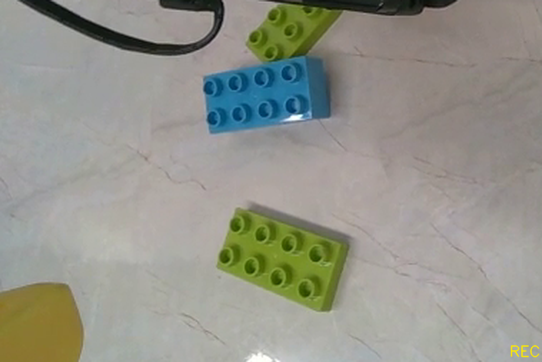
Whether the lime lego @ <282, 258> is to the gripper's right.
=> No
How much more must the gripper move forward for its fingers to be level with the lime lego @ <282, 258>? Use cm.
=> About 13.7 centimeters
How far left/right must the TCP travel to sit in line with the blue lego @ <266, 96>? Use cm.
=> Left: 4.4 centimeters
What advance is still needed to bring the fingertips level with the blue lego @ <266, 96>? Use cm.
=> About 18.9 centimeters
